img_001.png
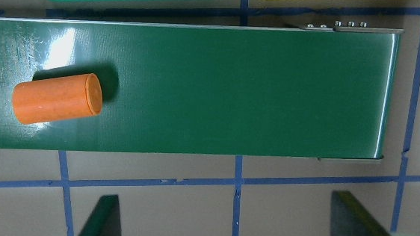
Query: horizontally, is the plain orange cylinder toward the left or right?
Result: left
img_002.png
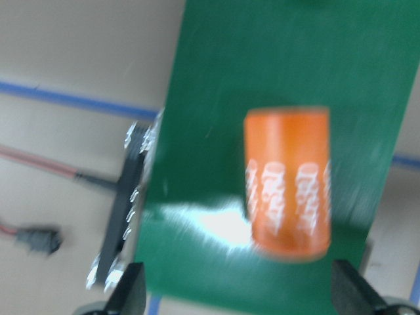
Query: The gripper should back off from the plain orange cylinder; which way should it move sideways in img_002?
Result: left
